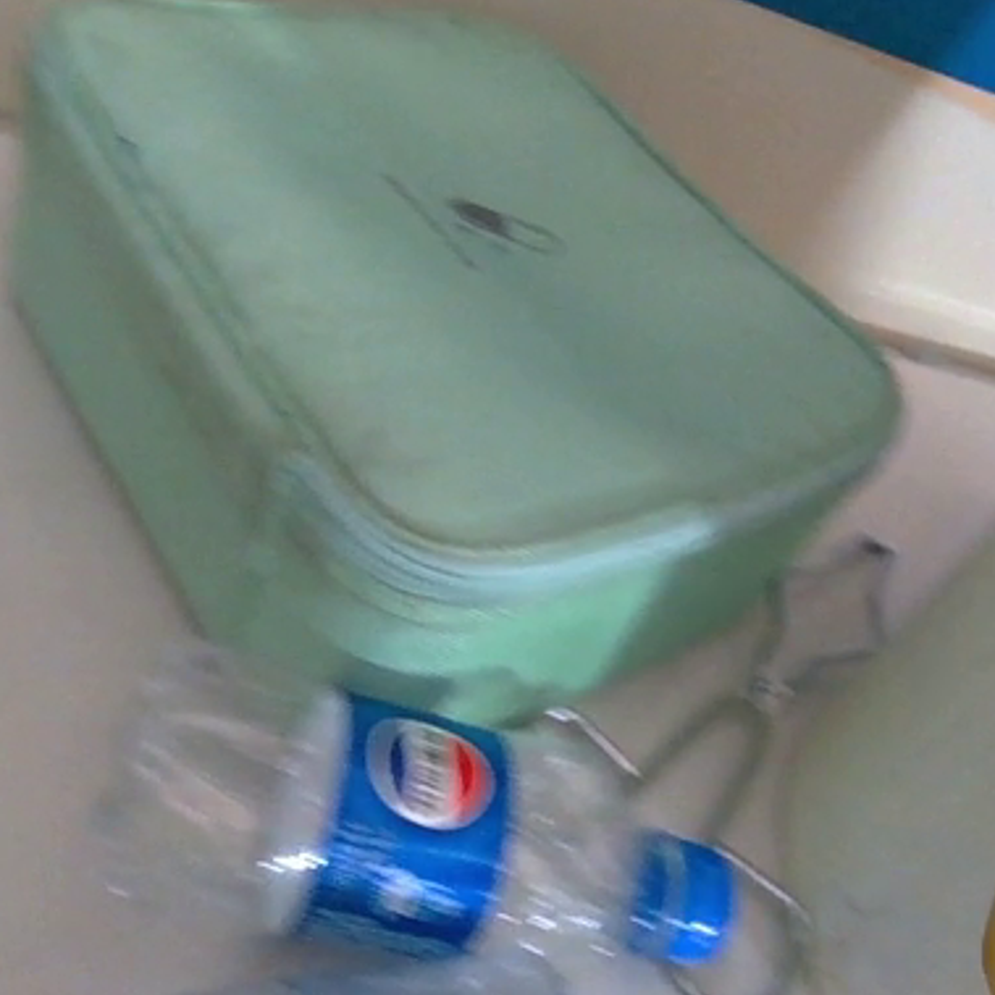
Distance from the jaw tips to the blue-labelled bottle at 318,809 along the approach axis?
0.098 m.
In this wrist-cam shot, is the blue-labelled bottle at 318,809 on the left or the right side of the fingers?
Left.
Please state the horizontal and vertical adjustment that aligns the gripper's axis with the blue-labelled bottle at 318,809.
0.029 m to the left and 0.072 m down.
